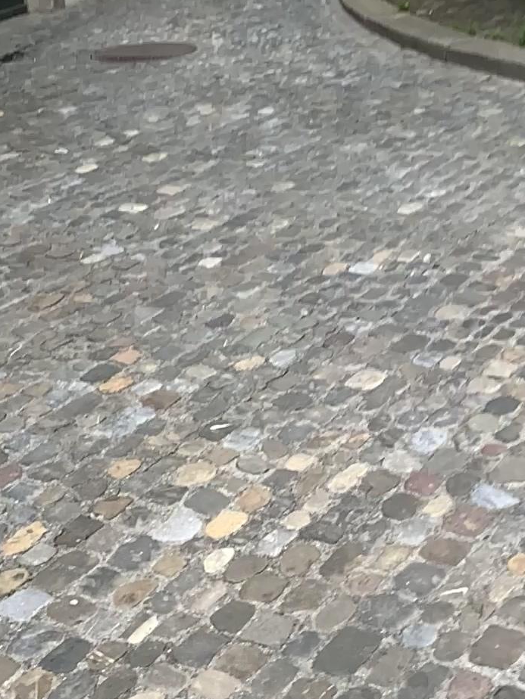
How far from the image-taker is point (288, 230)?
449cm

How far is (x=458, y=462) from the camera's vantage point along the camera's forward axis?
2955mm

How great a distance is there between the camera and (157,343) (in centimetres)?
370

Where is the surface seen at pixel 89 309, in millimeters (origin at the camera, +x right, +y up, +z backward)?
(-566, 128, -3990)

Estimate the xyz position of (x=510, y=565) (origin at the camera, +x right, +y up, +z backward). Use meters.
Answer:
(0.53, -0.46, -2.54)

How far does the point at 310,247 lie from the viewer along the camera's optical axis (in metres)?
4.34

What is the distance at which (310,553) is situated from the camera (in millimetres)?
2621

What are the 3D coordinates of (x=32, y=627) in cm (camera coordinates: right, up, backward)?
(-47, -56, -242)

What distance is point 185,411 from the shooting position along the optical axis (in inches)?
129

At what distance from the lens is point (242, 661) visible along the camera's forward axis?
229cm

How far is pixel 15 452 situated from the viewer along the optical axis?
311cm

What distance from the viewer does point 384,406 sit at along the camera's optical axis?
3.25 metres
